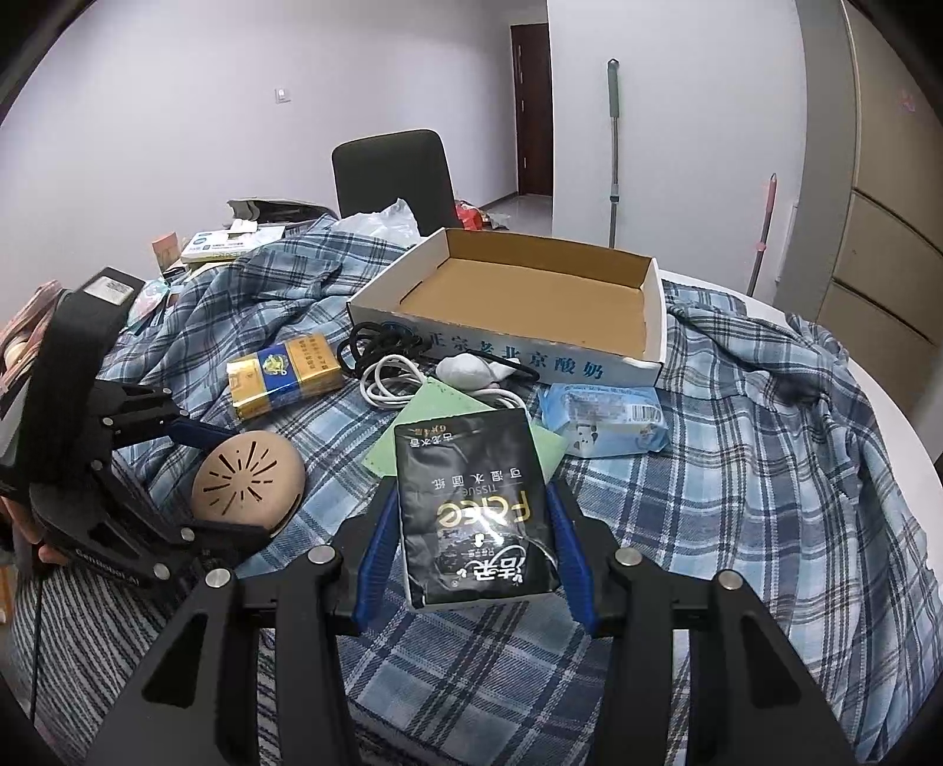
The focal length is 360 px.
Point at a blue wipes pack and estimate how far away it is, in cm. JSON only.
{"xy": [604, 422], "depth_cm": 19.5}
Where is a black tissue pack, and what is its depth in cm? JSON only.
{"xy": [475, 513], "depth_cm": 10.5}
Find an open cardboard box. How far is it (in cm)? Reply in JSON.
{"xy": [519, 354], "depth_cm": 24.1}
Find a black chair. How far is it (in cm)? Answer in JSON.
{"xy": [392, 174], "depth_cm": 93.8}
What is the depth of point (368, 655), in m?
0.127
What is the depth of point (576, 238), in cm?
131.2
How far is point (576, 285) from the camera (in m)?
0.355
